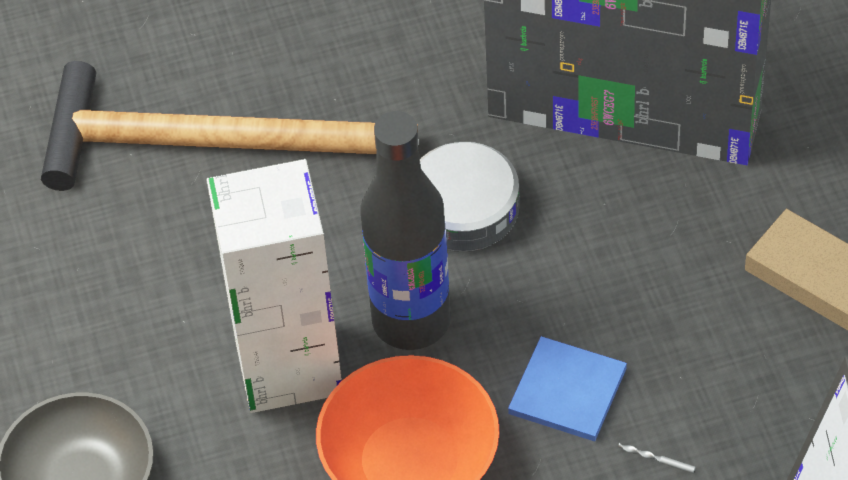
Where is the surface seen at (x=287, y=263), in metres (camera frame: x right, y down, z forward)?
(-0.094, 0.016, 1.913)

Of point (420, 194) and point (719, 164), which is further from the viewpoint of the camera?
point (719, 164)

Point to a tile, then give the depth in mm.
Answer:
(567, 388), 2046 mm

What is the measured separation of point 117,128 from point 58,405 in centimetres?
25.9

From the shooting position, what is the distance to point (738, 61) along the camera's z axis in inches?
81.45

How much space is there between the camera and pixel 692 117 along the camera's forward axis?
2137 mm

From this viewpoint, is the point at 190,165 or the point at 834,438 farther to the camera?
the point at 190,165

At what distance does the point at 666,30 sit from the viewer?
81.19 inches

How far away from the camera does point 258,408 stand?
6.727 feet

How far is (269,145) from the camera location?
218.1 cm

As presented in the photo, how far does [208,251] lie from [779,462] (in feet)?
1.535

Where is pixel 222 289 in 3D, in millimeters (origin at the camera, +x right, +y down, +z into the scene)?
(-154, 38, 2120)

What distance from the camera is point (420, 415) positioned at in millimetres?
2040

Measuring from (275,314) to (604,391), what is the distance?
0.258 m

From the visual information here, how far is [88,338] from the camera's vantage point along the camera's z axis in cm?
209.9

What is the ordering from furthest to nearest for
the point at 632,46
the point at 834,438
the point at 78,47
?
the point at 78,47
the point at 632,46
the point at 834,438

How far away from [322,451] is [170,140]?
33.1 cm

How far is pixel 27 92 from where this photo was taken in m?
2.242

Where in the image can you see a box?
(277,284)
